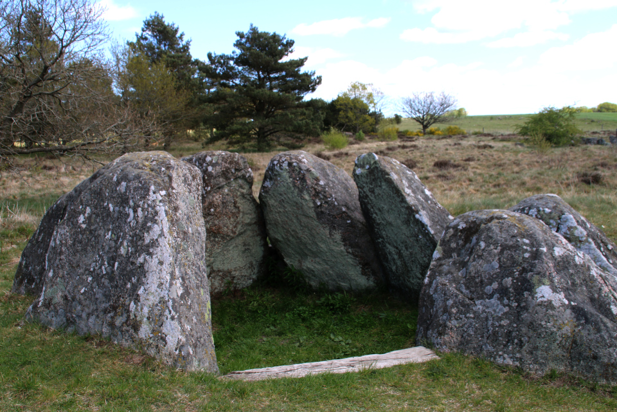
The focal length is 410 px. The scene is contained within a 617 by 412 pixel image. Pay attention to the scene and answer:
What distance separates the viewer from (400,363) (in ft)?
13.7

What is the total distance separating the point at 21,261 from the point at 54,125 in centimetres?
866

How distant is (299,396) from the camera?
3.53 metres

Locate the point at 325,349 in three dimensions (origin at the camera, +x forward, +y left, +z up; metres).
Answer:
(5.38, -0.22, -1.86)

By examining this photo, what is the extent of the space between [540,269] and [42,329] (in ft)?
17.1

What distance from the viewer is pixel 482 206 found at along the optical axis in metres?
11.4

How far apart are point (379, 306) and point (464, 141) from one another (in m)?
37.1

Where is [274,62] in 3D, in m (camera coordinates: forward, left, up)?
(33.72, 2.76, 11.75)

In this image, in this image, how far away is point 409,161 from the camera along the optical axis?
80.5 ft

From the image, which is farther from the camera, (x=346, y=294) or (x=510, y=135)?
(x=510, y=135)

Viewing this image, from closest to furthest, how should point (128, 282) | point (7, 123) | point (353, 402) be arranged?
point (353, 402)
point (128, 282)
point (7, 123)

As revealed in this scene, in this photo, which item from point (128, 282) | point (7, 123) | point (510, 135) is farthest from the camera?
point (510, 135)

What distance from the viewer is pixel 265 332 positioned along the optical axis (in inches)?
235

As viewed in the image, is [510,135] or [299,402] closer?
[299,402]

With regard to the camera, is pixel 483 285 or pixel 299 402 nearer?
pixel 299 402

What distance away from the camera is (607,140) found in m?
34.9

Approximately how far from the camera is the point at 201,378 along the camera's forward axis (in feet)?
12.3

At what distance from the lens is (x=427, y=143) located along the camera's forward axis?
39000 mm

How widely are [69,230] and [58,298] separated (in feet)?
2.52

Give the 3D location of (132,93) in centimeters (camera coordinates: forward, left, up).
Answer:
(2905, 1243, 790)

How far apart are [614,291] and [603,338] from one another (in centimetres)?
69

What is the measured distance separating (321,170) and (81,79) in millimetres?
10002

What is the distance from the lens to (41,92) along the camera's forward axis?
468 inches
